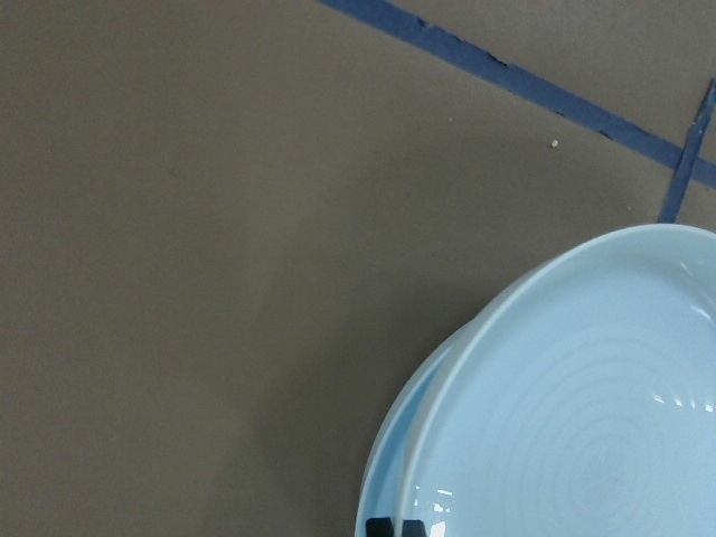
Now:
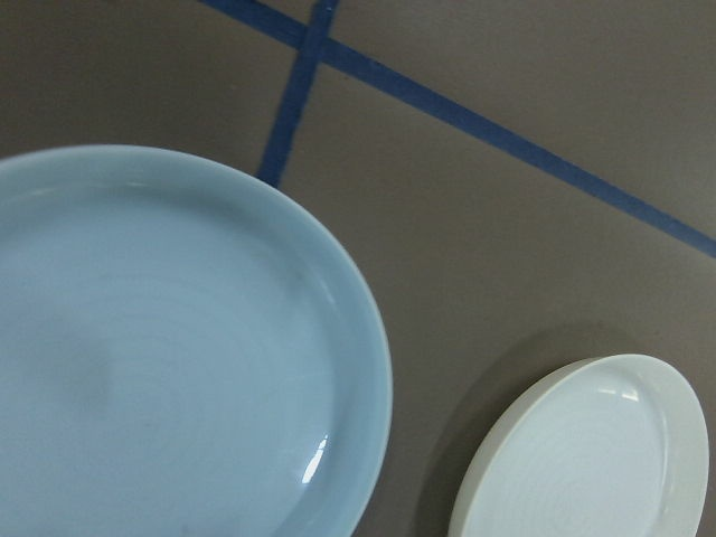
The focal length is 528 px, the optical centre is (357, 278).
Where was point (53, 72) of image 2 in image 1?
[514, 212]
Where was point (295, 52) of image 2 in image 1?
[673, 172]
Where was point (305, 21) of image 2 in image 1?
[682, 145]
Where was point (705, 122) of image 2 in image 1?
out of view
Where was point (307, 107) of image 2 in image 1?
[677, 218]
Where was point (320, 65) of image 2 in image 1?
[691, 182]
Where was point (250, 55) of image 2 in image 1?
[642, 180]
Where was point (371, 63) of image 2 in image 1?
out of view
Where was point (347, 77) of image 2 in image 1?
[708, 189]
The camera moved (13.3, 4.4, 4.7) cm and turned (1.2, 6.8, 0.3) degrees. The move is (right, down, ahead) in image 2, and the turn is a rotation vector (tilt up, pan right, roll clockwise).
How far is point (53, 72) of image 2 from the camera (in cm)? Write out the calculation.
Same point in image 1: (514, 212)
Lens distortion: small
Corrected for the turn = (514, 212) rotated by (-1.2, -6.8, -0.3) degrees = (447, 224)
Parallax in x = 447 − 53 = 394 px
Pixels from centre = 447 − 357 = 90 px
Depth = (focal length × move right − pixels from centre × move ahead) / parallax = (528 × 13.3 − 90 × 4.7) / 394 = (7022.4 − 423) / 394 = 6599.4 / 394 = 16.7 cm
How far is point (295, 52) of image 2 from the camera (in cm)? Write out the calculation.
Same point in image 1: (673, 172)
Lens distortion: small
Corrected for the turn = (673, 172) rotated by (-1.2, -6.8, -0.3) degrees = (592, 188)
Parallax in x = 592 − 295 = 297 px
Pixels from centre = 592 − 357 = 235 px
Depth = (focal length × move right − pixels from centre × move ahead) / parallax = (528 × 13.3 − 235 × 4.7) / 297 = (7022.4 − 1104.5) / 297 = 5917.9 / 297 = 19.9 cm
